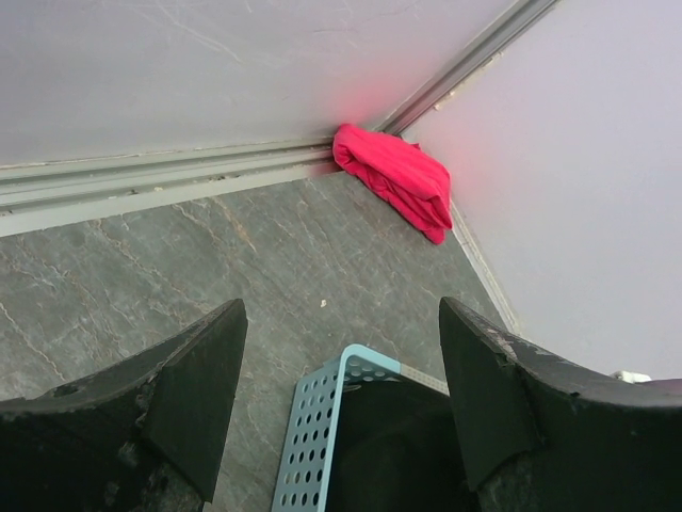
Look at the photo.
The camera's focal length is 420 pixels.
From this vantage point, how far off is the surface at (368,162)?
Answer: 22.2 inches
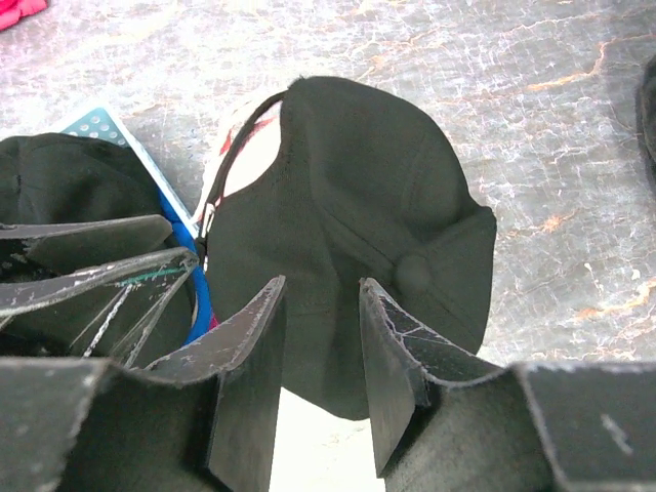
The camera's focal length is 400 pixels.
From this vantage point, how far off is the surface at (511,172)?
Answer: 17.7 inches
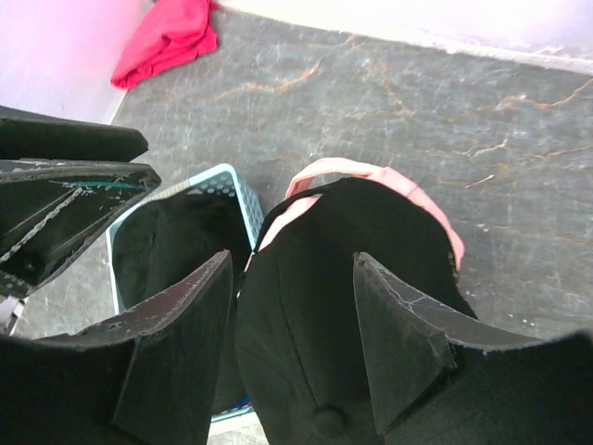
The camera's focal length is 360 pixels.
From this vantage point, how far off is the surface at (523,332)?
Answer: 14.9 inches
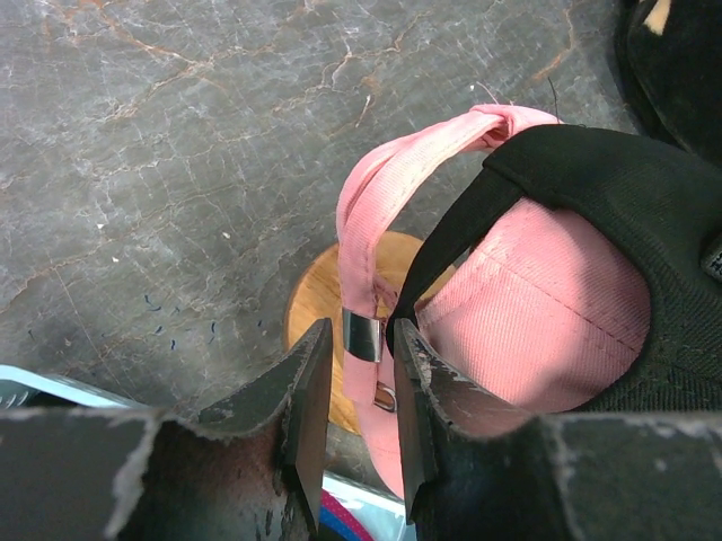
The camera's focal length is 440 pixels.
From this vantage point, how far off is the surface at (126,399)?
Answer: 10.7 inches
